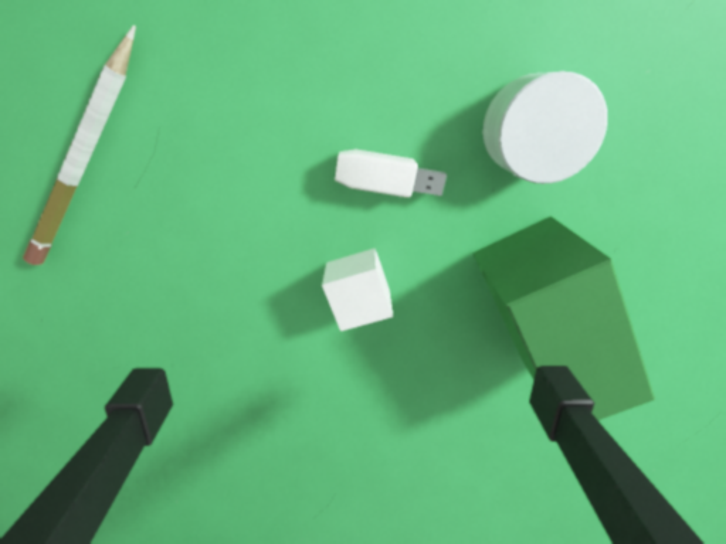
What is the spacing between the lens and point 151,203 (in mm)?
169

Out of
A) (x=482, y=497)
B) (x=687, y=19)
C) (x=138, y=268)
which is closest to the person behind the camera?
(x=687, y=19)

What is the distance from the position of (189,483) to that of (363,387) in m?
0.12

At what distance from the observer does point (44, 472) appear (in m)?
0.23

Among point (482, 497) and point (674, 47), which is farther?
point (482, 497)

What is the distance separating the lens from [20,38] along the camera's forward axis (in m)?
0.14

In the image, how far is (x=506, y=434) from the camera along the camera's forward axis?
8.69 inches

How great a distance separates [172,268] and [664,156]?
206mm

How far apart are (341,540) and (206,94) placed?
0.850ft

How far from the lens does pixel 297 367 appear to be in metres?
0.20

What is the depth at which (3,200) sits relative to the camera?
0.17 m

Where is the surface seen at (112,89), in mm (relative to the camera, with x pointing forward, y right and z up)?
(146, -88, 64)

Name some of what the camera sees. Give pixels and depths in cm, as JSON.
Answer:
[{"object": "cylinder", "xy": [545, 125], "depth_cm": 13.6}, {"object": "plug", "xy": [386, 174], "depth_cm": 15.1}, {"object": "block", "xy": [358, 289], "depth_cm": 16.0}, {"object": "pencil", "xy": [80, 150], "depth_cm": 15.3}]

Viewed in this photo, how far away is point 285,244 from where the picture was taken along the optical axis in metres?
0.18

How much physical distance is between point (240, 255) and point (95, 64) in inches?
3.35

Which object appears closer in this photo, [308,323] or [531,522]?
[308,323]

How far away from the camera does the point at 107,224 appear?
172 mm

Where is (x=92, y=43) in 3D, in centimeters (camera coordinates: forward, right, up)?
(14.5, -9.4, 8.0)
